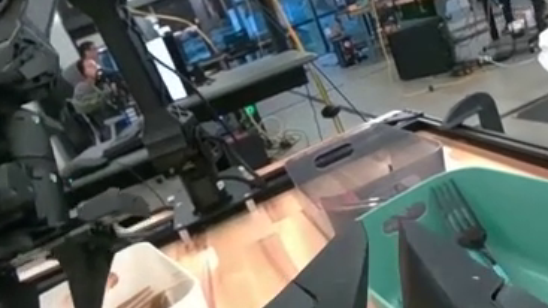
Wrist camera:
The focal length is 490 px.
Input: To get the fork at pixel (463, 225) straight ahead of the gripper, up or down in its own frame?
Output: down
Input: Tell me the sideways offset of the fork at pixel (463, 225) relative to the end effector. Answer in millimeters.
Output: right by 93 mm
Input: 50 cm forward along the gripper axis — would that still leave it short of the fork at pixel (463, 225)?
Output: no
